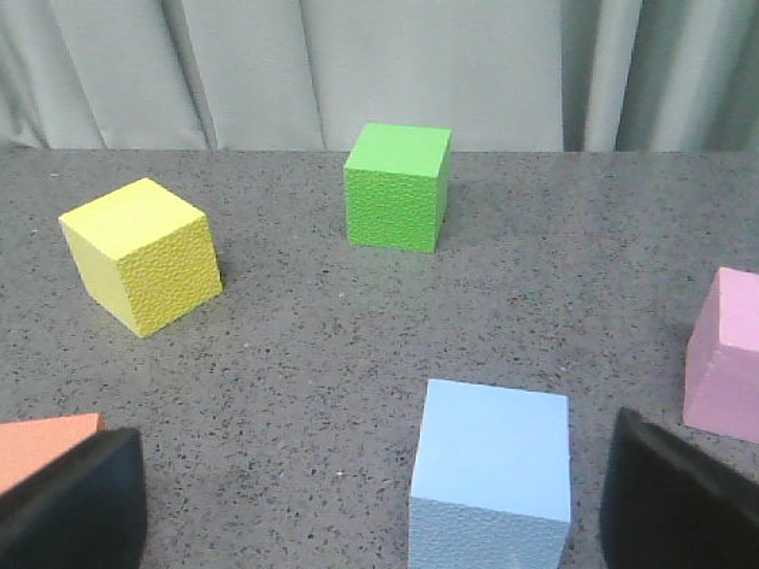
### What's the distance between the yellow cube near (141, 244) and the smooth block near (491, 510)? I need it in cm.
24.0 cm

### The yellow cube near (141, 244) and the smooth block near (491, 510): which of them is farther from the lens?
the yellow cube

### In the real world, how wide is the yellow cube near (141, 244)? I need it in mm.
86 mm

